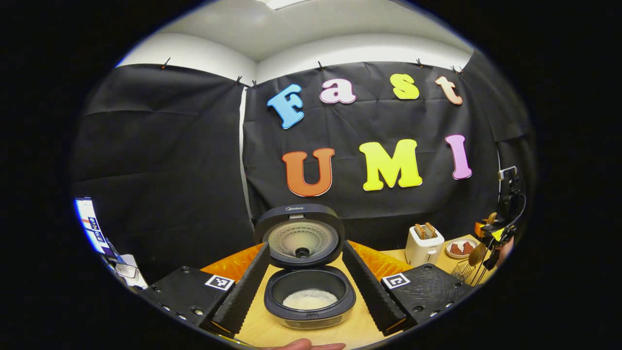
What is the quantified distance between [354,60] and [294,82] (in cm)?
54.3

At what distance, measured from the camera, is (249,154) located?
1.04m

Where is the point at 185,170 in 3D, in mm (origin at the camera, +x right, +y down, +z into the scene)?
(-672, -26, 651)

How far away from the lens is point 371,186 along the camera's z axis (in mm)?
789

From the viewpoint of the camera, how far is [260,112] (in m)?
1.03

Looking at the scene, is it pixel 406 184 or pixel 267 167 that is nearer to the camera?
pixel 406 184

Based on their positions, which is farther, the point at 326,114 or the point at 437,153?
the point at 326,114

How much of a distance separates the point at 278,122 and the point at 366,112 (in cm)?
58.8

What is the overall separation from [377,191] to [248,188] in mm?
844

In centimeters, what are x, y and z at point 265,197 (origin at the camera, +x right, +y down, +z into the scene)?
(-29.6, 16.7, 100.2)

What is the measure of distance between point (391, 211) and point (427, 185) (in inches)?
10.46

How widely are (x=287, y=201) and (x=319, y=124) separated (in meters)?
0.58

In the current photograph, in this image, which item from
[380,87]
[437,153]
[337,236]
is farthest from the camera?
[380,87]

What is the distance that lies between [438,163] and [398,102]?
463 mm

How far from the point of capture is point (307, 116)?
941mm

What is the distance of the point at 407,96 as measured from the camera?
0.70 metres

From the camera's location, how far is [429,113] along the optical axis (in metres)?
0.65

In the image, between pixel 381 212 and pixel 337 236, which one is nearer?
pixel 337 236

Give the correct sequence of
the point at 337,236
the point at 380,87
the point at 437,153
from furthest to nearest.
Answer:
the point at 380,87
the point at 437,153
the point at 337,236

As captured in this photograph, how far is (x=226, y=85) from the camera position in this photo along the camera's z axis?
2.850 feet

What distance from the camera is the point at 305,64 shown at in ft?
3.61

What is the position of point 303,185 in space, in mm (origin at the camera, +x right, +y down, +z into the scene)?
(-32, 74, 931)

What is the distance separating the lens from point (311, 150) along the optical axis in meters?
0.93
